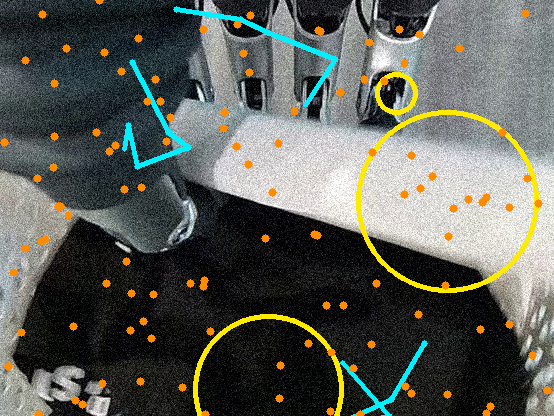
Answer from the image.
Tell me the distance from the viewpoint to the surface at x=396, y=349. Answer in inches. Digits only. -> 5.1
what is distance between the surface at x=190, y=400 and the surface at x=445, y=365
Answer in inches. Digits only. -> 3.6
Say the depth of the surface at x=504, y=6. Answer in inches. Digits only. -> 19.8
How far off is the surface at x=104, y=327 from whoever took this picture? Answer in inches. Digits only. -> 6.5
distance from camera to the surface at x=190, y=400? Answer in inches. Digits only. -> 5.8
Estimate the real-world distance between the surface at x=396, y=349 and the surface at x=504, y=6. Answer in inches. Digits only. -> 21.7
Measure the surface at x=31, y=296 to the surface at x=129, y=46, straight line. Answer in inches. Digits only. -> 6.4
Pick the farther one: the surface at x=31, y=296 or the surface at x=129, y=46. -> surface at x=31, y=296
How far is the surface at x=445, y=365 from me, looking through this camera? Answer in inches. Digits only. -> 5.0
